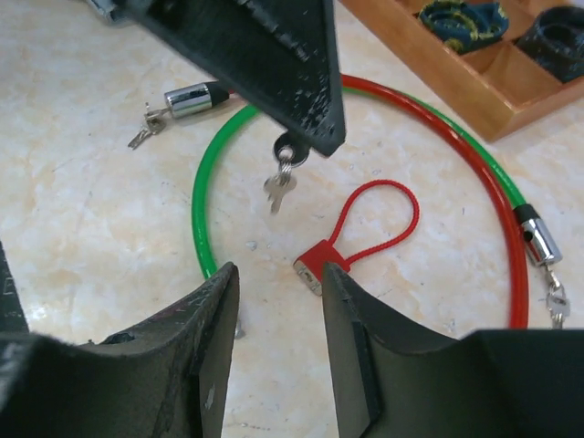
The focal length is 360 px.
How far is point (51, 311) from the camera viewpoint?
0.819ft

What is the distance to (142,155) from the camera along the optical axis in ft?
1.064

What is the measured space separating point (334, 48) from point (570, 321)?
1.049ft

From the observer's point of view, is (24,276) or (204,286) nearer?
(204,286)

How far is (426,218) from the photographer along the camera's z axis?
333 mm

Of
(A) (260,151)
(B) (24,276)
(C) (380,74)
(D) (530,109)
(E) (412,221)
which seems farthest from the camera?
(C) (380,74)

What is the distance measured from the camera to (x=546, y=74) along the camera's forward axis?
0.394 metres

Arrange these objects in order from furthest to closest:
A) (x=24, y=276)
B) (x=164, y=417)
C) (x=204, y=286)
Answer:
(x=24, y=276) > (x=204, y=286) > (x=164, y=417)

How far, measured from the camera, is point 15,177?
0.296 meters

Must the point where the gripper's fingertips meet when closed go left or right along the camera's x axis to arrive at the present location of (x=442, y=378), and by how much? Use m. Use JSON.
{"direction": "right", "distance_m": 0.022}

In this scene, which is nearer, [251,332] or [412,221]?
[251,332]

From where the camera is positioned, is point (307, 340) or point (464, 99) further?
point (464, 99)

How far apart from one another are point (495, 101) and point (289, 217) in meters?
0.249

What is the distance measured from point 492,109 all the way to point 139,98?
1.196ft

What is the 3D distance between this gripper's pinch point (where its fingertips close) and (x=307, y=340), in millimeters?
134

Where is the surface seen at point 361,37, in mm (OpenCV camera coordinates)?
(90, -238, 459)

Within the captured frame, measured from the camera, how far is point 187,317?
0.089 metres

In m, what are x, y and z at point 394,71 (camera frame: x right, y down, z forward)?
(0.125, -0.183, 0.434)

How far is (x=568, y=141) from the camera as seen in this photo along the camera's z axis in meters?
0.416

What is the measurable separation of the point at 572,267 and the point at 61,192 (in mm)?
459

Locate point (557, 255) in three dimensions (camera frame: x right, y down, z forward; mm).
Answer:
(231, 29, 307)

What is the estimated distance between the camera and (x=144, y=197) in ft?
0.996

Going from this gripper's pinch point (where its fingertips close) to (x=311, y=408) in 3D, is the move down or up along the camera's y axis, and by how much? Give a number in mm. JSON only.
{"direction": "down", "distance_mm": 107}

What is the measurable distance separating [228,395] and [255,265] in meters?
0.096

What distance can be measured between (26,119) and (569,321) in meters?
0.515

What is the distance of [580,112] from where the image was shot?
447 millimetres

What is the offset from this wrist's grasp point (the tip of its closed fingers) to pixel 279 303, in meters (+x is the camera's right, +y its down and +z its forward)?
(-0.006, 0.042, 0.125)
